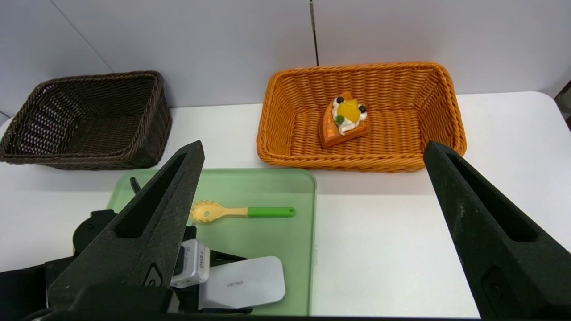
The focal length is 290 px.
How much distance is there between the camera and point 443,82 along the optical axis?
0.45 metres

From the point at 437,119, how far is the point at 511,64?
0.17m

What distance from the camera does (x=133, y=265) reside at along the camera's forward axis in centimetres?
6.6

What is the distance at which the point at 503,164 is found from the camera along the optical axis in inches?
17.80

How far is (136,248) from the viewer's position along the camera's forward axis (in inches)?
2.74

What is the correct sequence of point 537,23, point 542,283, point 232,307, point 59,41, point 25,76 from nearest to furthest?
point 542,283
point 232,307
point 537,23
point 59,41
point 25,76

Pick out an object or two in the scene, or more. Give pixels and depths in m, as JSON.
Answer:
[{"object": "green-handled utensil", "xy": [242, 211], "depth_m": 0.469}, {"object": "orange basket", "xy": [446, 80], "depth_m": 0.449}, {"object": "dark basket", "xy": [147, 84], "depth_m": 0.567}, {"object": "cake wedge", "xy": [344, 120], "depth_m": 0.468}]

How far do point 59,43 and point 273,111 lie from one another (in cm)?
41.3

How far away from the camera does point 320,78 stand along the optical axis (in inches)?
20.30

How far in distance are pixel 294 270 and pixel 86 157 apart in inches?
15.29

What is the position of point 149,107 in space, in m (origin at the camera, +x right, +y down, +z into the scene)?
(-0.243, -0.096, 0.508)

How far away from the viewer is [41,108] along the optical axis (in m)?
0.59

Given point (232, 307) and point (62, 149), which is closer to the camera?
point (232, 307)

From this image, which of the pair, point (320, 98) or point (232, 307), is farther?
point (320, 98)

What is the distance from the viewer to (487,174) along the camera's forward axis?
17.64 inches

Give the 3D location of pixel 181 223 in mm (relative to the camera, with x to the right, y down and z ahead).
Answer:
(-35, 20, 96)

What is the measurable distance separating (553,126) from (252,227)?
1.709 ft

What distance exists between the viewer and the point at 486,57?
46.5cm
